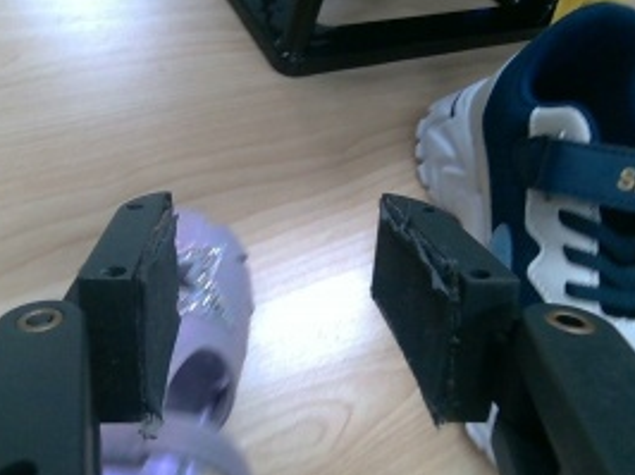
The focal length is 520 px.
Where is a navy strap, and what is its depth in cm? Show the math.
Position in the image: (617, 177)
Edges: (604, 204), (615, 145)
Apparent size = √((615 - 604)² + (204 - 145)²) = 60 px
Actual size ≈ 2.1 cm
Depth = focal length · actual size / apparent size = 520 · 2.1 / 60 = 18.2 cm
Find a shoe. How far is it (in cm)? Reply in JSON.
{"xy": [564, 175], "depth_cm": 18.6}
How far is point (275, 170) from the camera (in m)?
0.273
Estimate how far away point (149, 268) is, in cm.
8.5
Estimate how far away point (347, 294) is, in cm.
24.0
